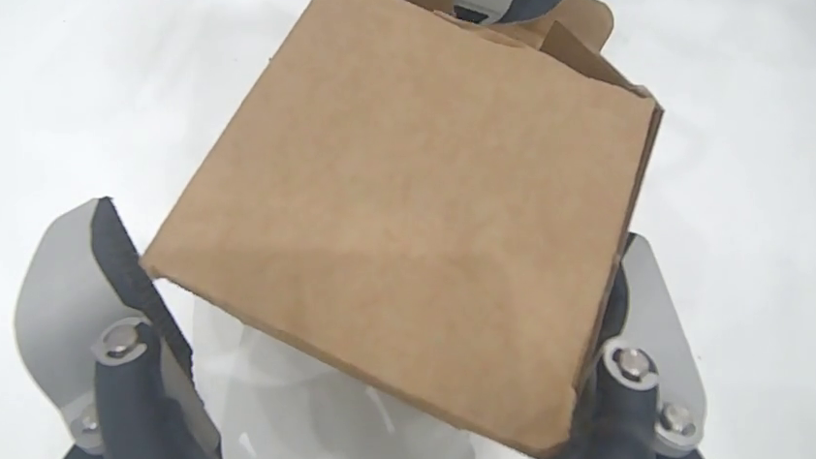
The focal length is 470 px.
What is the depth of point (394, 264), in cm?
8.9
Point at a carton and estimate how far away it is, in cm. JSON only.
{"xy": [414, 199], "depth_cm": 9.5}
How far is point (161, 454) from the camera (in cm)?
6.5
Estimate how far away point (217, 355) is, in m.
0.15
